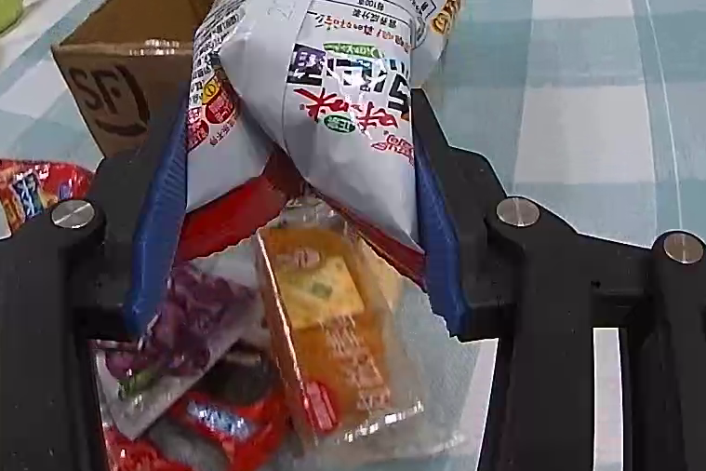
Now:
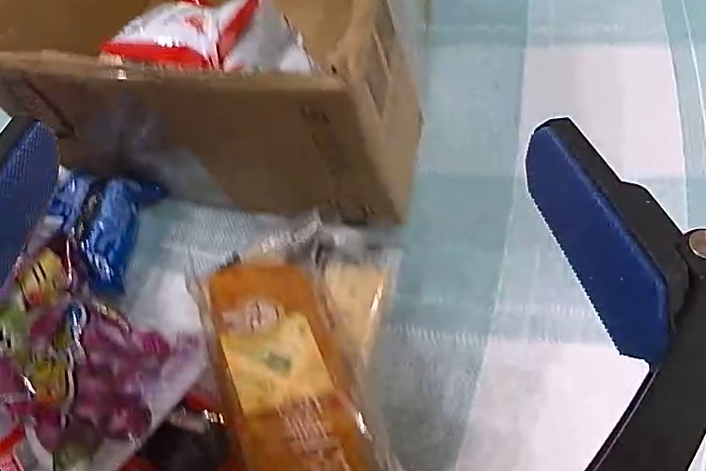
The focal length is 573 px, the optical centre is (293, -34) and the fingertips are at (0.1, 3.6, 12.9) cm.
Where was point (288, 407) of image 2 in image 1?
[329, 323]
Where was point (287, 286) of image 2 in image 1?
[327, 239]
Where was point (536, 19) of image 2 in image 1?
[534, 66]
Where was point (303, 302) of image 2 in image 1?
[340, 249]
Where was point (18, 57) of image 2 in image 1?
[119, 49]
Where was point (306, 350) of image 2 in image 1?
[343, 281]
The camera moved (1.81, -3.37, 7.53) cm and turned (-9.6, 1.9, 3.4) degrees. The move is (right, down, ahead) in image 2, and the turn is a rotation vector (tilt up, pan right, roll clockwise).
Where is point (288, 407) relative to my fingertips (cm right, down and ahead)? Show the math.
Same point in image 1: (329, 323)
Lens distortion: too large to triangulate
Depth: about 14.6 cm
Right of the camera: about -0.2 cm
Down from the camera: about 14.4 cm
From the fingertips = (right, down, depth) - fingertips = (-0.2, 14.4, 14.6) - (0.1, 3.6, 12.9) = (-0.3, 10.8, 1.7) cm
Would closing now pinch that exact spot? no
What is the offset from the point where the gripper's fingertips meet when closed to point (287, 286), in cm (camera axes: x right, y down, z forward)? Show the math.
Same point in image 1: (327, 239)
Lens distortion: large, but it has little effect on this depth
Without the rotation = (327, 239) rotated by (9.6, -1.9, -3.4) degrees = (319, 127)
Shift in y = 127 - 286 = -159 px
Pixels from centre = 127 - (-34) = 161 px
Depth = (focal length * move down - pixels from centre * move ahead) / shift = (573 * (-3.37) - 161 * 7.53) / (-159) = (-1931.01 - 1212.33) / (-159) = -3143.34 / (-159) = 19.8 cm
Right of the camera: about -0.2 cm
Down from the camera: about 12.5 cm
From the fingertips = (right, down, depth) - fingertips = (-0.2, 12.5, 19.8) - (0.1, 3.6, 12.9) = (-0.3, 8.9, 6.9) cm
Would closing now pinch that exact spot? no
